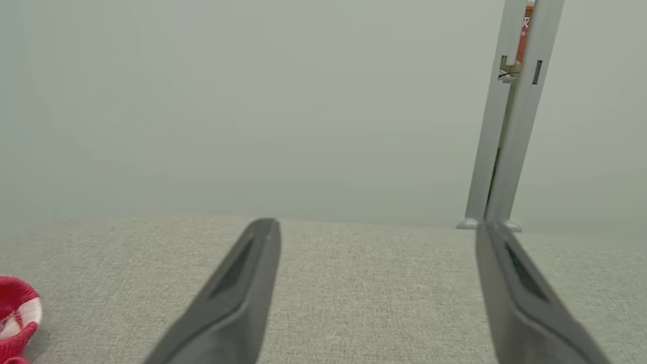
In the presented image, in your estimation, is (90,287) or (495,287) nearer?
(495,287)

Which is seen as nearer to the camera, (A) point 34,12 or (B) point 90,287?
(B) point 90,287

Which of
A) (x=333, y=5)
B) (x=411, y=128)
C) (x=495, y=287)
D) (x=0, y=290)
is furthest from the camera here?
(x=411, y=128)

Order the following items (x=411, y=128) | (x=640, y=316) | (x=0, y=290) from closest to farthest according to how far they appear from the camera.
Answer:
(x=0, y=290)
(x=640, y=316)
(x=411, y=128)

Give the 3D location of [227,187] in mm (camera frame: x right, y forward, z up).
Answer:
(-154, 800, -10)

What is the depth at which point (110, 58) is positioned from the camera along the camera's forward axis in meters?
0.735

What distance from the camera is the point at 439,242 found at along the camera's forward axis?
0.455 meters

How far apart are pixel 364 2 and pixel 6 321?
56.5 centimetres

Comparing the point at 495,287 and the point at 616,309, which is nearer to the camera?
the point at 495,287

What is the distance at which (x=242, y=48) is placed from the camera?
2.354 ft

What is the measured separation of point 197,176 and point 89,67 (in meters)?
0.217

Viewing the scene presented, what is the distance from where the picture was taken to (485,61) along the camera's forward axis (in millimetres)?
702

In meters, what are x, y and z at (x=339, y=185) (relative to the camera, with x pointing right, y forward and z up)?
(0.027, 0.787, -0.006)

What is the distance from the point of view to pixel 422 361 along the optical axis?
11.58 inches

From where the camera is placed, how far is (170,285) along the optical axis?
36.7 centimetres

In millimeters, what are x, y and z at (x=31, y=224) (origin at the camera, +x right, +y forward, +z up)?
(-488, 844, -72)

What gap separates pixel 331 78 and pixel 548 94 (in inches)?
12.76

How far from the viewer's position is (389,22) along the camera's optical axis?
0.692m

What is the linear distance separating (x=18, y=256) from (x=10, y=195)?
1.579 feet

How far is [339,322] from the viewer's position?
1.074 feet

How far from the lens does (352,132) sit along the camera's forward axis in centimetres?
75.3

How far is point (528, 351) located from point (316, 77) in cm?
67.7

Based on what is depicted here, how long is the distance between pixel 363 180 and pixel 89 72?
1.431 feet
